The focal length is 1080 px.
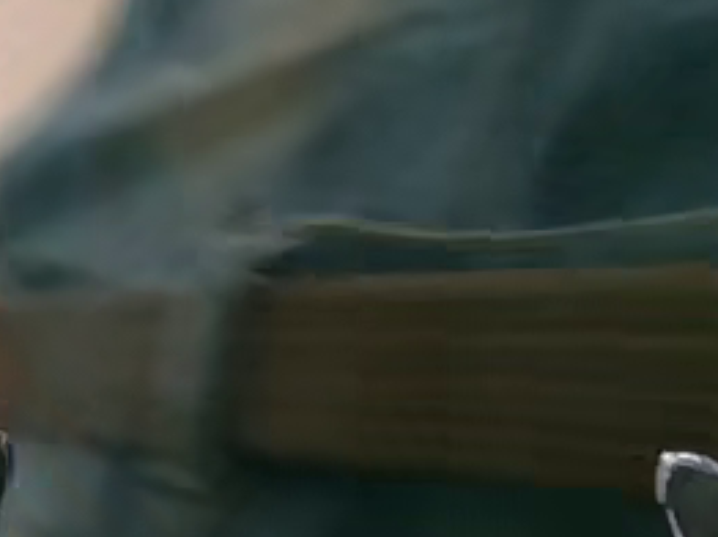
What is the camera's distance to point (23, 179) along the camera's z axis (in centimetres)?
43.2

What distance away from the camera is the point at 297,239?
0.21 m

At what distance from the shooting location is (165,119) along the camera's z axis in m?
0.39

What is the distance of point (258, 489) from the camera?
194 mm

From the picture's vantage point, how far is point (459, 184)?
9.23 inches

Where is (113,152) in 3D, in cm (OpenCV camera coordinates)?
(-9.1, -4.3, 39.8)

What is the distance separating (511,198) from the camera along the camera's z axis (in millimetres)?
220

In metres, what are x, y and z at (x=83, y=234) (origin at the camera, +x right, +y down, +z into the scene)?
(-0.095, -0.012, 0.366)

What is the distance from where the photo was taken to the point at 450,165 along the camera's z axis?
241 millimetres

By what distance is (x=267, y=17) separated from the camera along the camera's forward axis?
385 mm

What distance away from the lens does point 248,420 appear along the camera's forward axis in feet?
0.62

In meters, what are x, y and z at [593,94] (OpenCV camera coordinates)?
(0.047, -0.034, 0.221)
